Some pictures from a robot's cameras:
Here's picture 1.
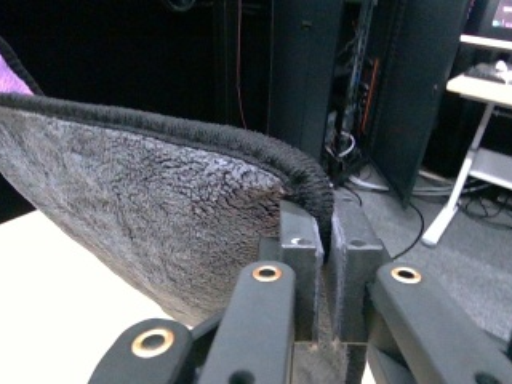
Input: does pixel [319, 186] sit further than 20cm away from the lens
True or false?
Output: False
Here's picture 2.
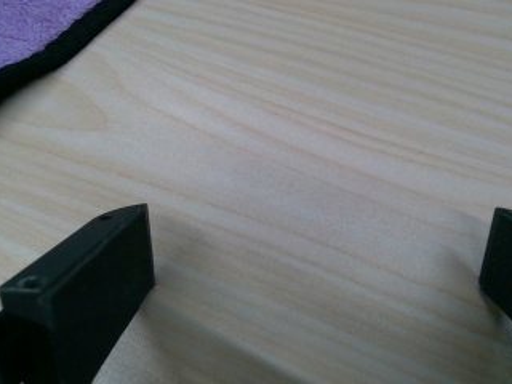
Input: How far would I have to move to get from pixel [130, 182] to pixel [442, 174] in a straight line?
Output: 10.0cm
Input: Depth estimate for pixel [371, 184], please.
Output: 10.8cm
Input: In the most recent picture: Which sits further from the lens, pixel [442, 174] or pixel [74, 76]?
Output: Pixel [74, 76]
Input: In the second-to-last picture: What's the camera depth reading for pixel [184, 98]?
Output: 142.5cm
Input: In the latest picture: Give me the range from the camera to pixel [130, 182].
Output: 11.4cm
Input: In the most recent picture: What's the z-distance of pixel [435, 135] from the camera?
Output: 11.6cm
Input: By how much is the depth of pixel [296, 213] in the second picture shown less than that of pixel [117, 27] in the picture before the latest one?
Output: 100.6cm
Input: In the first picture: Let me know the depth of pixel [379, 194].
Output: 201.3cm
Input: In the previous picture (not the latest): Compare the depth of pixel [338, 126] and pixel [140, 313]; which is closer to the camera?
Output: Pixel [140, 313]
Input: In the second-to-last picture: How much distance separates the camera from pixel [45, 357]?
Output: 39.1cm
